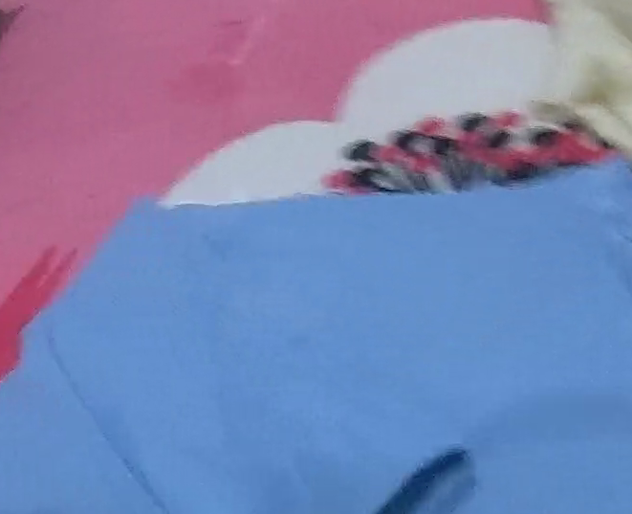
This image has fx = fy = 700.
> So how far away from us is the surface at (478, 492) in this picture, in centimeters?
about 13.3 centimeters
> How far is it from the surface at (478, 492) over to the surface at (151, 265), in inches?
about 4.4 inches
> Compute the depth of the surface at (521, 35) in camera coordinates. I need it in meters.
about 0.276 meters
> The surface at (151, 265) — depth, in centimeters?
about 20.0 centimeters
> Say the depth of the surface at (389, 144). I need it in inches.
about 9.9 inches
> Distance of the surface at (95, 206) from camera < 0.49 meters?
yep
